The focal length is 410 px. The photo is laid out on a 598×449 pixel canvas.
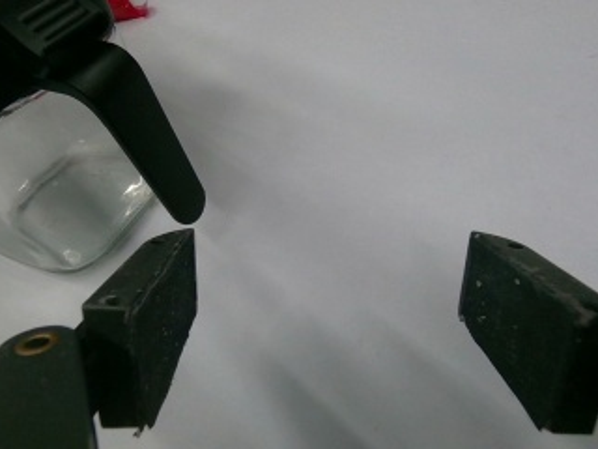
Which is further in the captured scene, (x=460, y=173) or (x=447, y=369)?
(x=460, y=173)

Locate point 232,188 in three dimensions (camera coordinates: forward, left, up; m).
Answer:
(0.172, 0.028, 0.016)

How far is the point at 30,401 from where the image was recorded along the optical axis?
4.9 cm

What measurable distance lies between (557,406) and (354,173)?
4.58 inches

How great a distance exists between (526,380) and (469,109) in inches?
5.62

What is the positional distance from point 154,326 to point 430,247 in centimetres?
10.3

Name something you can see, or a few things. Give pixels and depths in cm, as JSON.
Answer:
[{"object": "jar", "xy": [32, 193], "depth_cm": 18.2}]

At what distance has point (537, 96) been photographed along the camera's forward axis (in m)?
0.187

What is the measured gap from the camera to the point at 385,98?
198 mm

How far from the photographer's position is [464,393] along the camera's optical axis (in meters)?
0.114

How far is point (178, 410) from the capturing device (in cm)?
11.9

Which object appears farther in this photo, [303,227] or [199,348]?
[303,227]

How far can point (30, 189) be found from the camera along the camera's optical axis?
0.602ft

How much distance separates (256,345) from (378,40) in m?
0.186

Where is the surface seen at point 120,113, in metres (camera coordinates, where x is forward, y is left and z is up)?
(0.104, 0.047, 0.029)

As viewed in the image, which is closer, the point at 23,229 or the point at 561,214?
the point at 561,214

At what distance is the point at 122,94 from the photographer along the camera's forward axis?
10.4cm

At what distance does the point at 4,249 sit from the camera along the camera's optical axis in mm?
163
